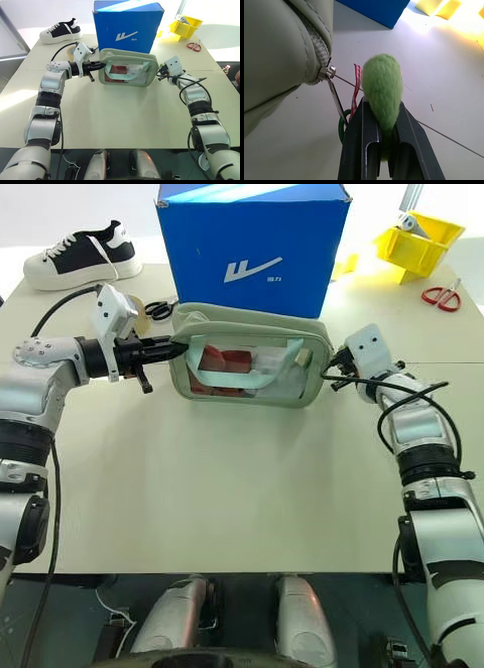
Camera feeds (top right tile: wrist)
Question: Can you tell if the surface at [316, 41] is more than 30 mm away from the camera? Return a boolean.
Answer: true

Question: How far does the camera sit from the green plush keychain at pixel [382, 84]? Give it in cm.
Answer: about 7 cm

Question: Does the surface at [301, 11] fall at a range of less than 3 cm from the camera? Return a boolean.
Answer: false

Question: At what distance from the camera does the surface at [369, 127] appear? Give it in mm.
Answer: about 61 mm

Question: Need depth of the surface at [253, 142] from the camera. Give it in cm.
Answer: about 10 cm

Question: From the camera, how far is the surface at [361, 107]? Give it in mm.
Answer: about 70 mm

